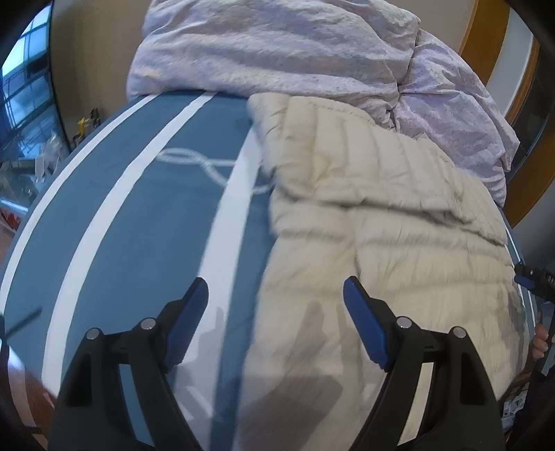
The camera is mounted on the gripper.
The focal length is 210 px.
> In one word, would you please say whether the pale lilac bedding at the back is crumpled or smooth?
Crumpled
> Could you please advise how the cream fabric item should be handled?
Grasp an edge gently, without snagging.
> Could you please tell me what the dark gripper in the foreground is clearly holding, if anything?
Nothing clearly held.
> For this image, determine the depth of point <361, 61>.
About 31.9 centimeters.
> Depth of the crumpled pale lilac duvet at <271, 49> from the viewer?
About 31.4 centimeters.
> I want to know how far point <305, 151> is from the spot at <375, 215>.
About 9.8 centimeters.
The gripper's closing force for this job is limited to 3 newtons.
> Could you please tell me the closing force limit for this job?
The closing force limit is 3 newtons.
